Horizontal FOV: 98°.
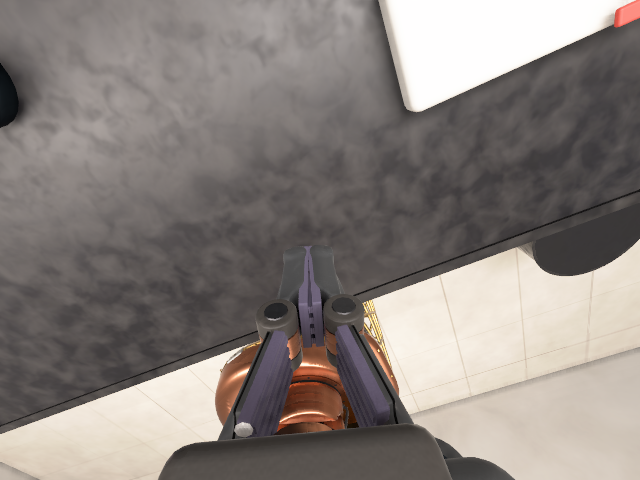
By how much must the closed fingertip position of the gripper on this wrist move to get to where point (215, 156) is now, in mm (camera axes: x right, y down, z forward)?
(-146, -140, 262)

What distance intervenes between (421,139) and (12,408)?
1041 millimetres

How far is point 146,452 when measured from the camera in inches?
95.15

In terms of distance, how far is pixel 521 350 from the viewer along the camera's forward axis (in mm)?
2052

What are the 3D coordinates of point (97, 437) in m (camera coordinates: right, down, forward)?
(-1.826, 1.621, 2.264)

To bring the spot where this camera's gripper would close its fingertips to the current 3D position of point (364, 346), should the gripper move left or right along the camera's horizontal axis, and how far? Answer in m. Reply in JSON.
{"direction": "right", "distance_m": 0.018}

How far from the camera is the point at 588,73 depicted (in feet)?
1.23

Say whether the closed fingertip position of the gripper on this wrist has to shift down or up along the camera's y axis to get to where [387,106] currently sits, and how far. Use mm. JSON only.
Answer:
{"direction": "up", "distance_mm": 203}

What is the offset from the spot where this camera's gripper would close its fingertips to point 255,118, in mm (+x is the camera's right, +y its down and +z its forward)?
(-83, -186, 242)

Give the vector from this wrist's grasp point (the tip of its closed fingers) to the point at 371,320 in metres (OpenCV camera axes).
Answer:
(0.153, 0.212, 0.659)

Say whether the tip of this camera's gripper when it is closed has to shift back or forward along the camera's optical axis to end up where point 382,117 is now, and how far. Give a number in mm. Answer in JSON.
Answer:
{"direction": "forward", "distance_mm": 251}

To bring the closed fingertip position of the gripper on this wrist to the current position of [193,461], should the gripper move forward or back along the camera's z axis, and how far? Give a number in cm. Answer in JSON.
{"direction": "back", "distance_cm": 10.5}

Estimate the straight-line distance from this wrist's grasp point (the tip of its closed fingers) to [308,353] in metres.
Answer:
0.50

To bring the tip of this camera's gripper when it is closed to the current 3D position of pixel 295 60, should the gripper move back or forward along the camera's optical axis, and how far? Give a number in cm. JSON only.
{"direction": "forward", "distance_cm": 21.3}

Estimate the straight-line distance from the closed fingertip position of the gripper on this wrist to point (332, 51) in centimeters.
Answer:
33.2

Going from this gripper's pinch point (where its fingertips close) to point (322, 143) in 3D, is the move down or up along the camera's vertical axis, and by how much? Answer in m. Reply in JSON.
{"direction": "up", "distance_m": 0.159}

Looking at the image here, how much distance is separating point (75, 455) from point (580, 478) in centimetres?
379.2

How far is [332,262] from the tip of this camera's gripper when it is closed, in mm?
16

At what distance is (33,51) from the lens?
0.33 metres

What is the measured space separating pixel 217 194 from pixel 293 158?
13.0 centimetres
